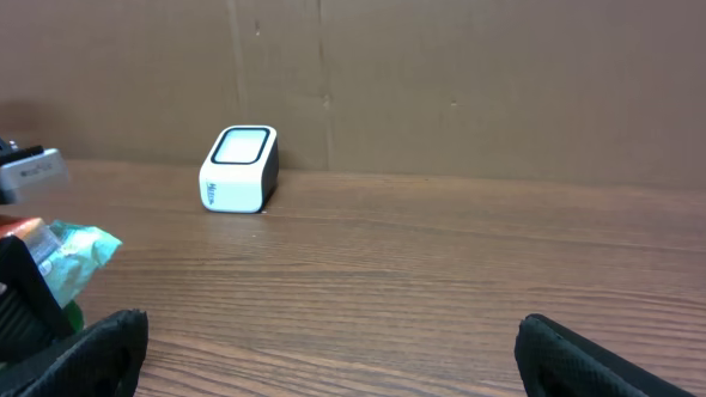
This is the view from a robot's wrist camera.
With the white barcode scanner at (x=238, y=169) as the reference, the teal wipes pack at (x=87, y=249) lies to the left in the picture.
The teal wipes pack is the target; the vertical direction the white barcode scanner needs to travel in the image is down.
